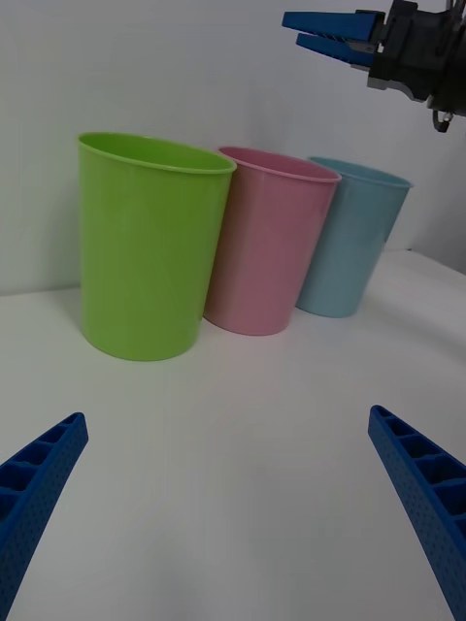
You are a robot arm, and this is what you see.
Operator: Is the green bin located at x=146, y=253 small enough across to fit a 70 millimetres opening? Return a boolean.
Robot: False
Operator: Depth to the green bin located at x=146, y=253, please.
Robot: The green bin located at x=146, y=253 sits about 357 millimetres away.
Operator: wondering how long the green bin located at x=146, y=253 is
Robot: Estimated 248 millimetres.
